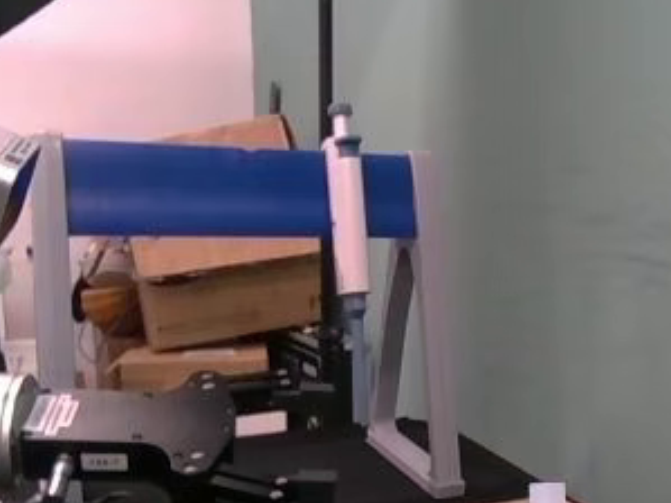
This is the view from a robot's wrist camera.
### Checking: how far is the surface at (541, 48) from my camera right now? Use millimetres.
1240 millimetres

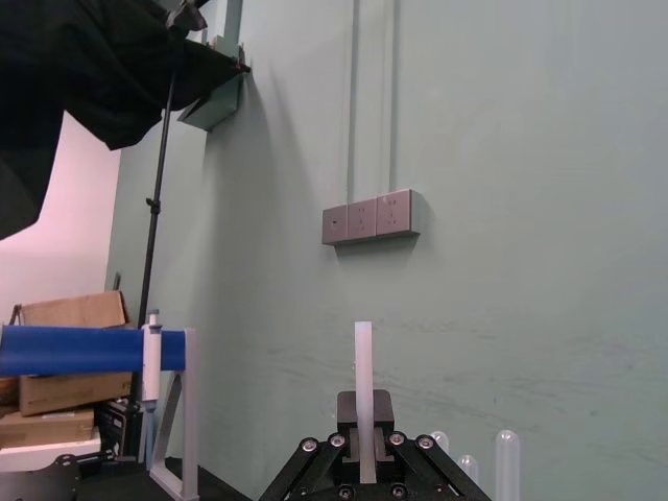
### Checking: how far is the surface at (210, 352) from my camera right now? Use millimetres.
1438 millimetres

